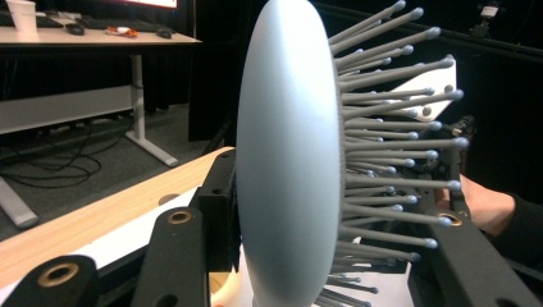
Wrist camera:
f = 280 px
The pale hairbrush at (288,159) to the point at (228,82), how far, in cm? approx. 160.3 centimetres
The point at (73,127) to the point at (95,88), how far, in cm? approx. 46.3 centimetres
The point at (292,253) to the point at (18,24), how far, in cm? approx. 127.7 centimetres
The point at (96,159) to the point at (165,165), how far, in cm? approx. 38.5 centimetres
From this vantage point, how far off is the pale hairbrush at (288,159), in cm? approx. 5.6 centimetres
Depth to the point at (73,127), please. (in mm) approx. 1829 millimetres
